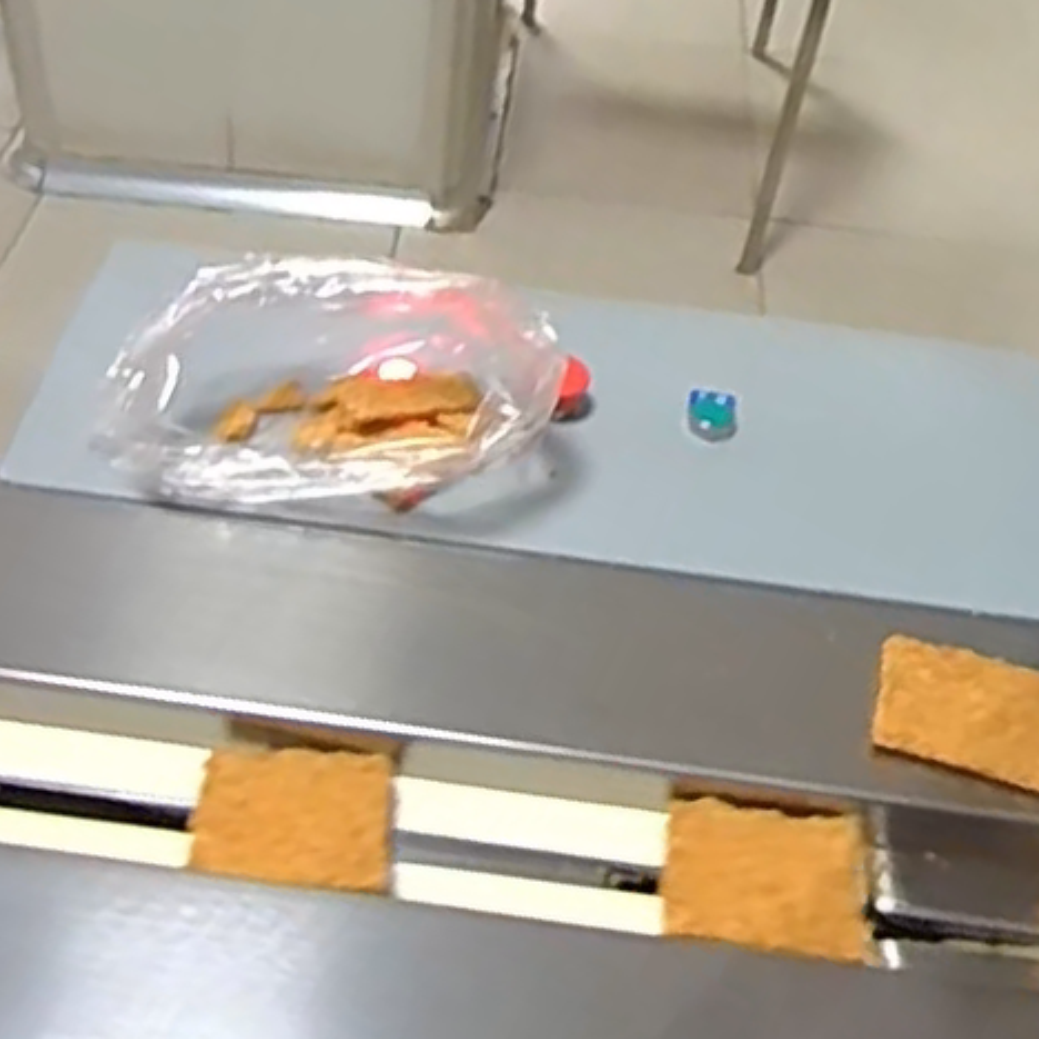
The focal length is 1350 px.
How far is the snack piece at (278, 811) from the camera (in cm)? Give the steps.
Edge pixels: (189, 822), (393, 821)
Real size: about 9.5 cm
Size in the image = sqrt((393 - 189)^2 + (822 - 821)^2) = 204 px
Distance = focal length * real size / size in the image = 1350 * 9.5 / 204 = 62.9 cm
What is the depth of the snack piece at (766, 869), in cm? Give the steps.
Edge pixels: (662, 867), (868, 894)
Real size: about 9.5 cm
Size in the image = sqrt((868 - 662)^2 + (894 - 867)^2) = 208 px
Distance = focal length * real size / size in the image = 1350 * 9.5 / 208 = 61.7 cm
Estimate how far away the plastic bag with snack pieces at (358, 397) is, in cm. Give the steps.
Edge pixels: (103, 382), (560, 382)
Real size: about 26.3 cm
Size in the image = 560 - 103 = 457 px
Distance = focal length * real size / size in the image = 1350 * 26.3 / 457 = 77.7 cm
